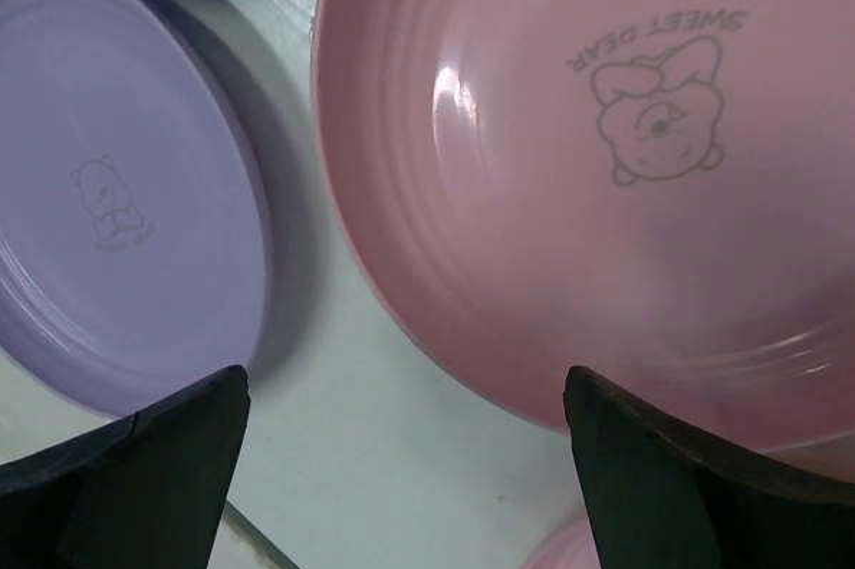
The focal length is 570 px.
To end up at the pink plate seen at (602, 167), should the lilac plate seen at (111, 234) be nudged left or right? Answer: right
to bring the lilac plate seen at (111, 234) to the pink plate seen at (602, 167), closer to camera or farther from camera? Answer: closer
